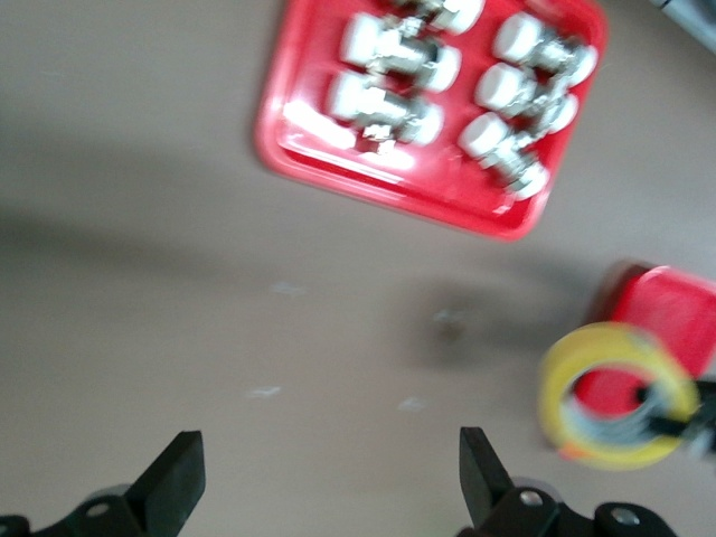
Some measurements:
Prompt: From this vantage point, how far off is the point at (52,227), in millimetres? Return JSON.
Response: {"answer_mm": 376}

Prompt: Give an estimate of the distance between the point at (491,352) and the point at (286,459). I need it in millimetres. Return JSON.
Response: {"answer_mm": 304}

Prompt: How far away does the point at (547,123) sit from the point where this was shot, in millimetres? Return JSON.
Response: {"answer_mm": 461}

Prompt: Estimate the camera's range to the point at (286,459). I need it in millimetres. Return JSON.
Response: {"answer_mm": 541}

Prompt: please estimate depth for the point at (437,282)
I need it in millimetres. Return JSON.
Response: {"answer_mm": 529}

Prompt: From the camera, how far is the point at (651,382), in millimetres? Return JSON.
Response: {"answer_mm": 387}

